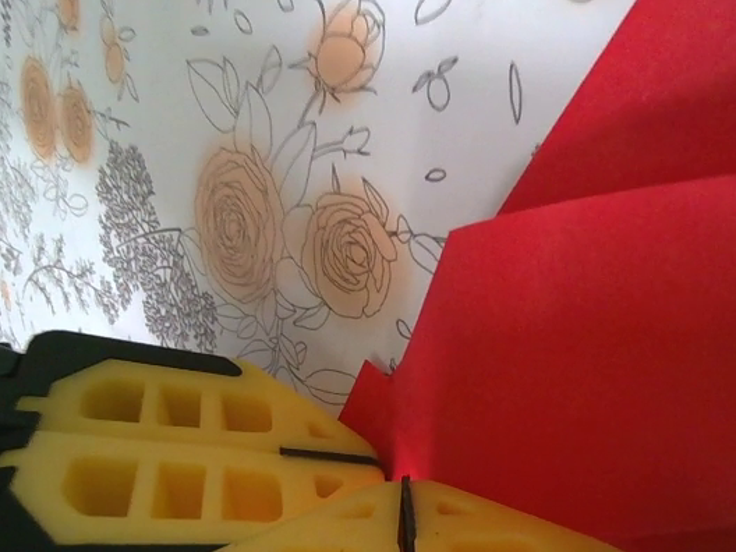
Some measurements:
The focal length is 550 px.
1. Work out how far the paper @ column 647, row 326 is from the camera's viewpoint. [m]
0.066 metres
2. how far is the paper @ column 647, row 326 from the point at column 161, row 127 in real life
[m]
0.143 metres
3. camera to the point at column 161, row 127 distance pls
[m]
0.161 metres
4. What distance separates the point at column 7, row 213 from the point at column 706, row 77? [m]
0.324 metres
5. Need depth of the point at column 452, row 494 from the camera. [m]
0.081 metres
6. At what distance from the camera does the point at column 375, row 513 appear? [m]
0.075 metres
